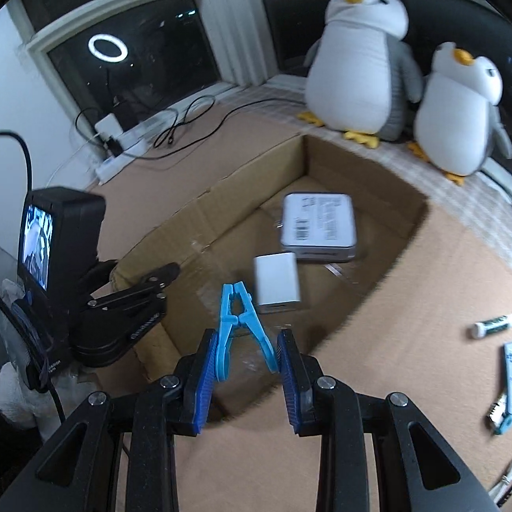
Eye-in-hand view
the blue clothes peg is the destination; in depth from the camera, the box seen at (x=206, y=220) goes closer
In distance from the camera, the case seen at (x=318, y=227) compared with the blue clothes peg is farther.
camera-frame move from the white block seen at (x=277, y=281) to the blue clothes peg seen at (x=236, y=319): 3.1 centimeters to the left, 1.6 centimeters down and 8.4 centimeters back
